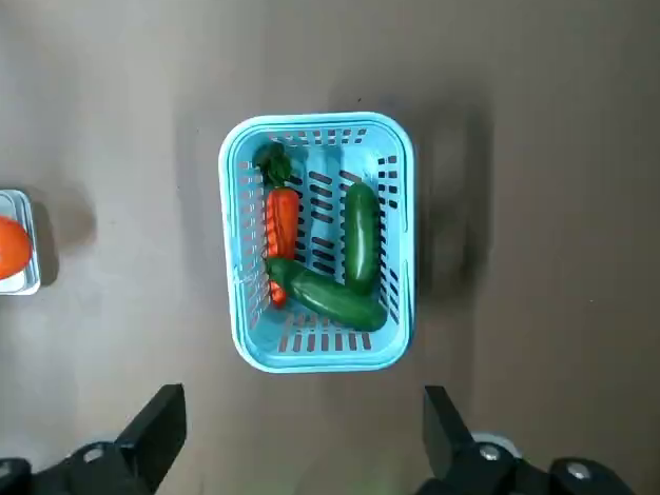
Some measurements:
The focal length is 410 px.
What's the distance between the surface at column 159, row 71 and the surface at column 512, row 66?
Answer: 0.469m
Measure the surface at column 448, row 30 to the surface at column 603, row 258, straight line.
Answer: 0.389m
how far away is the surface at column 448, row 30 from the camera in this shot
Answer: 0.530m
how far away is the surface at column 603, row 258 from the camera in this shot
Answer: 0.585m
